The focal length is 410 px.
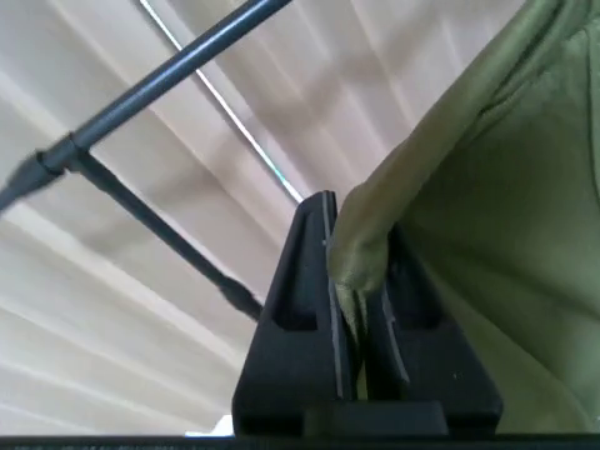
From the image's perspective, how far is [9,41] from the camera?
528mm

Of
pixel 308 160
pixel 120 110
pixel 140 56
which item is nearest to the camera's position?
pixel 120 110

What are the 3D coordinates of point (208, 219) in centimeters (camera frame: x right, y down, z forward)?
(-17.1, -1.1, 76.7)

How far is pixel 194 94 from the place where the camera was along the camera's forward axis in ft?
1.96

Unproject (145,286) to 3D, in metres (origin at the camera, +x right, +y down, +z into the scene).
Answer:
(-0.315, 0.127, 0.840)

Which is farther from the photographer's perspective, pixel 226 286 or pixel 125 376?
pixel 125 376

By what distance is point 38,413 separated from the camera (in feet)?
3.43

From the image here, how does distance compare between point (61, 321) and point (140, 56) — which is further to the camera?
point (61, 321)

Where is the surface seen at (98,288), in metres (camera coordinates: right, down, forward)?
(-0.399, 0.125, 0.813)

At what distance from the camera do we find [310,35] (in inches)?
22.81

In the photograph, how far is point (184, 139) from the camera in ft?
2.12

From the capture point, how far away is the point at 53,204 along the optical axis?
0.68 m

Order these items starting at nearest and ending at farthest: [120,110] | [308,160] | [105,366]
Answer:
[120,110] → [308,160] → [105,366]

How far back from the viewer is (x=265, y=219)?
78.5cm

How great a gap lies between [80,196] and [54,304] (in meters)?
0.29

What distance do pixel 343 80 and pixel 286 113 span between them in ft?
0.33

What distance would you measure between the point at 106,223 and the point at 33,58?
0.28m

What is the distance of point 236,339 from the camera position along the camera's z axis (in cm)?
101.7

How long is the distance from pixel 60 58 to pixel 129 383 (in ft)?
2.62

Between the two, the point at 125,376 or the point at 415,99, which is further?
the point at 125,376

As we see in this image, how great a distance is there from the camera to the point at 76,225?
2.358 feet

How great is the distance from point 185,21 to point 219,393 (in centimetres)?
96.2

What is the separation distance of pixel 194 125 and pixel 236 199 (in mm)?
160
